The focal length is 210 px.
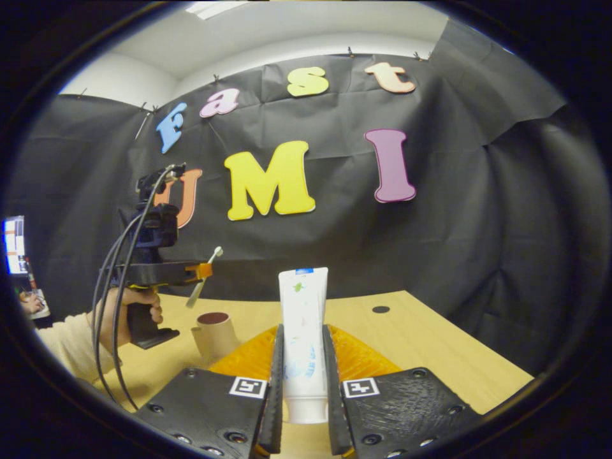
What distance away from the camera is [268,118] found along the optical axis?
768mm

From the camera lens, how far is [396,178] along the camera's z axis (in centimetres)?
63.5

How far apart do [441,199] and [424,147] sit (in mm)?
231

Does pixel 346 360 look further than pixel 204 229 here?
No

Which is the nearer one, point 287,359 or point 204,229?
point 287,359

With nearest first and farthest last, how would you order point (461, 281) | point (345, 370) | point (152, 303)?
point (345, 370) < point (152, 303) < point (461, 281)

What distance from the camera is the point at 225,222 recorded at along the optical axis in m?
0.774

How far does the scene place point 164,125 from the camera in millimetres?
890

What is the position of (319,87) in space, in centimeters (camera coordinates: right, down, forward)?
(6.0, -76.5, 74.1)

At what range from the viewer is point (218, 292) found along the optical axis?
751 millimetres

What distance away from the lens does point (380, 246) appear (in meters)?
0.661

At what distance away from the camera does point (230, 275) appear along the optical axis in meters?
0.754

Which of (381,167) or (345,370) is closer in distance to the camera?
(345,370)

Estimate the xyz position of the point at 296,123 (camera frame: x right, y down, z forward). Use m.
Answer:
(-0.042, -0.501, 0.741)

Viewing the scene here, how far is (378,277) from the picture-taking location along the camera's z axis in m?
0.664

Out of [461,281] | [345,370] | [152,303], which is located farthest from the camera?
[461,281]

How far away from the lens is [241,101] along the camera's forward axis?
2.612 ft

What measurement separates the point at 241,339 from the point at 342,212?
53.8 centimetres

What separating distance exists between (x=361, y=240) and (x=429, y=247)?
25.3 centimetres

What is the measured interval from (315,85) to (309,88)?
40 millimetres

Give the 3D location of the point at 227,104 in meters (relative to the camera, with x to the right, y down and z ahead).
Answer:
(-0.407, -0.735, 0.808)

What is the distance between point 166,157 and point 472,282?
1.610 metres

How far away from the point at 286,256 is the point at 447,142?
82.4 cm
